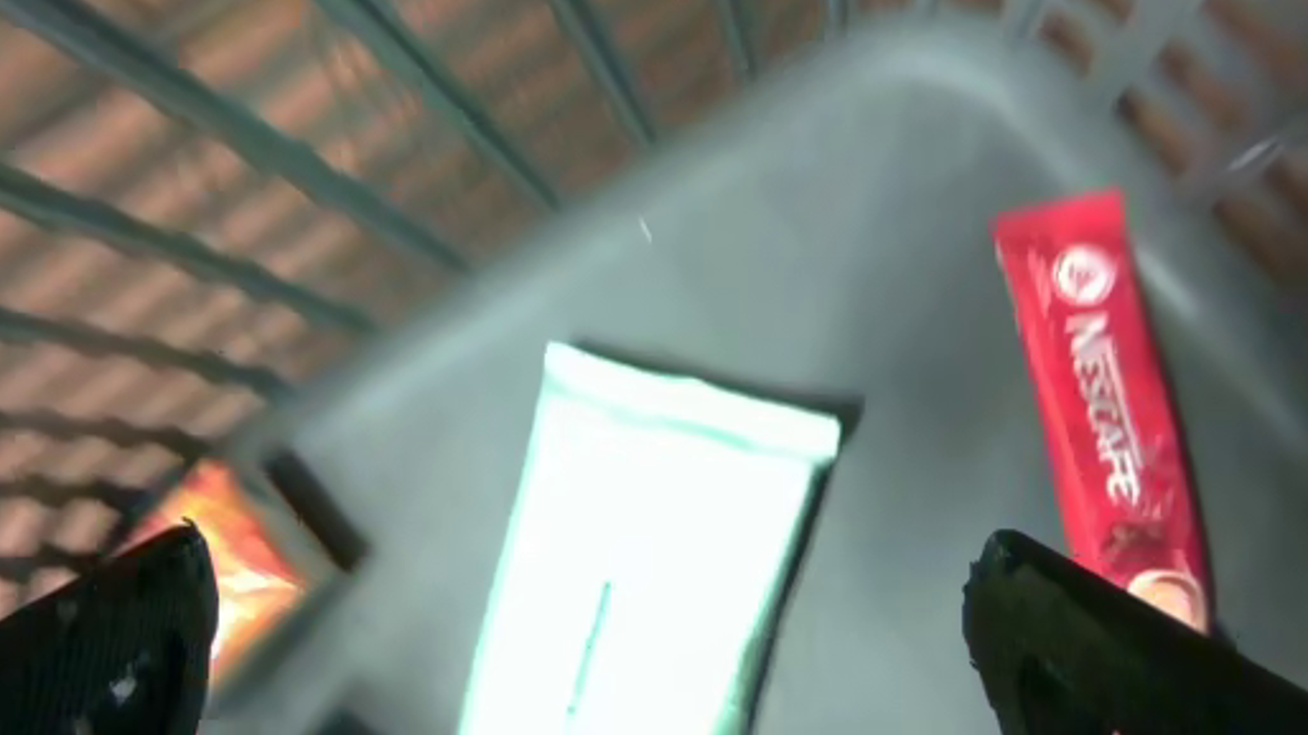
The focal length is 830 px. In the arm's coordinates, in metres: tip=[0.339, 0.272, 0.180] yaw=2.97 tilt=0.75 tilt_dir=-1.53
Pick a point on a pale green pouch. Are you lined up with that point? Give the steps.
Pale green pouch: at (678, 464)
Going straight down, the gripper lands at: (692, 535)
Offset right in the picture ≈ -0.004 m
Offset up in the picture ≈ 0.022 m
Picture right, in the arm's axes = (cos(yaw), sin(yaw)) = (cos(2.97), sin(2.97)) = (-0.985, 0.171)
Picture up, in the arm's axes = (-sin(yaw), cos(yaw)) = (-0.171, -0.985)
Move = offset right * picture right + offset up * picture up = -0.004 * (-0.985, 0.171) + 0.022 * (-0.171, -0.985) = (0.000, -0.022) m
Goal = tip + move = (0.339, 0.272) + (0.000, -0.022) = (0.339, 0.250) m
Length of the move = sqrt(0.000^2 + (-0.022)^2) = 0.022 m
Lined up (within 0.02 m)? 0.022 >= 0.02, so no
